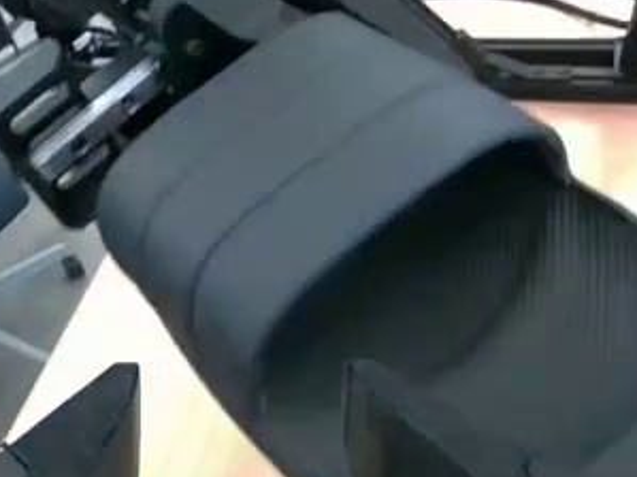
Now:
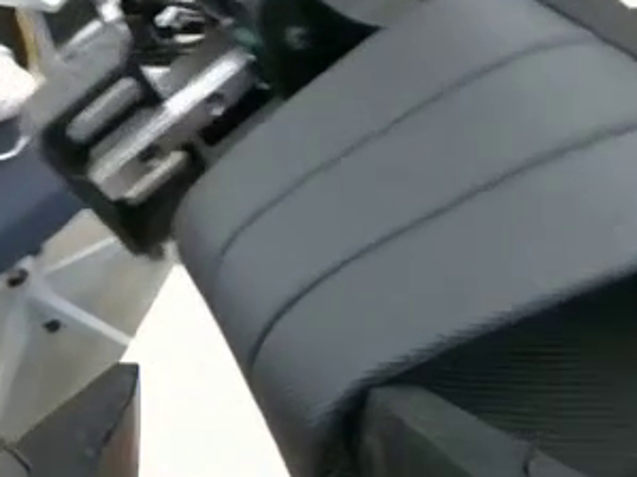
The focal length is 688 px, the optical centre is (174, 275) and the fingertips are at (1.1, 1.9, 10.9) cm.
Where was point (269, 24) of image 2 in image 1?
[172, 38]
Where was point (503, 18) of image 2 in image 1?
[349, 38]
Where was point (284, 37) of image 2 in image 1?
[184, 47]
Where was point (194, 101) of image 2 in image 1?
[113, 100]
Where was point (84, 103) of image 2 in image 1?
[24, 101]
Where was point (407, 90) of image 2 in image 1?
[275, 85]
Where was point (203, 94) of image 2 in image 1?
[120, 95]
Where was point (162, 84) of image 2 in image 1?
[87, 88]
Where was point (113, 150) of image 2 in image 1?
[49, 140]
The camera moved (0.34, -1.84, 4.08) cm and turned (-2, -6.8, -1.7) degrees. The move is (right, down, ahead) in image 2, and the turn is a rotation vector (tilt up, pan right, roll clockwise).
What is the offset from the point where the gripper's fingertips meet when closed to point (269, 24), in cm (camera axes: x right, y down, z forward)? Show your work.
Match in image 1: (172, 38)
Lens distortion: small, but the parallax is too slight for a reliable depth
Estimated depth ~ 15.0 cm
Right of the camera = (x - centre x) * depth / focal length = (269 - 174) * 15.0 / 688 = 2.1 cm
Down from the camera = (y - centre y) * depth / focal length = (24 - 275) * 15.0 / 688 = -5.5 cm
From the fingertips = (right, down, depth) - fingertips = (2.1, -5.5, 15.0) - (1.1, 1.9, 10.9) = (1.0, -7.4, 4.1) cm
Is that point where the fingertips would close? no
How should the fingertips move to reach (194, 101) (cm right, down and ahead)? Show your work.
Match in image 1: (113, 100)
Lens distortion: small
Corrected for the turn = (113, 100) rotated by (2, 6.8, 1.7) degrees = (200, 74)
Disparity in y = 74 - 101 = -27 px
Pixels from centre = 74 - 275 = -201 px
Depth = (focal length * move down - pixels from centre * move ahead) / disparity = (688 * (-1.84) - (-201) * 4.08) / (-27) = (-1265.92 - (-820.08)) / (-27) = -445.84 / (-27) = 16.5 cm
Right of the camera = (x - centre x) * depth / focal length = (194 - 174) * 16.5 / 688 = 0.5 cm
Down from the camera = (y - centre y) * depth / focal length = (101 - 275) * 16.5 / 688 = -4.2 cm
From the fingertips = (right, down, depth) - fingertips = (0.5, -4.2, 16.5) - (1.1, 1.9, 10.9) = (-0.6, -6.1, 5.6) cm
Is that point where the fingertips would close? no
